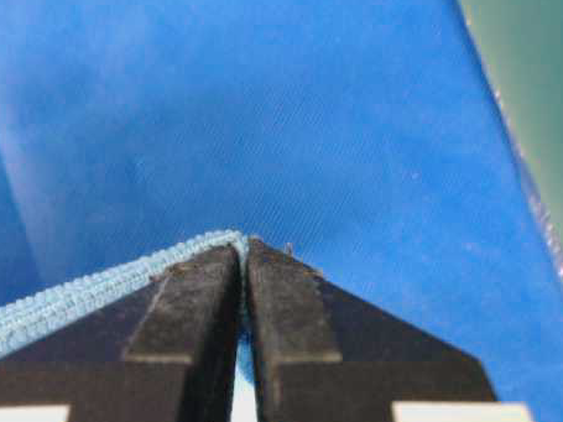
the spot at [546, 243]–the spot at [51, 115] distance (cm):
17.2
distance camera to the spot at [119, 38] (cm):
26.6
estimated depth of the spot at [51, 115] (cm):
25.5
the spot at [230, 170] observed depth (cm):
26.3
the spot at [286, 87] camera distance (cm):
27.5
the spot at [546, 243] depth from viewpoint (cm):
28.2
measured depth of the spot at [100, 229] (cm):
24.9
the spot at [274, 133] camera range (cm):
27.0
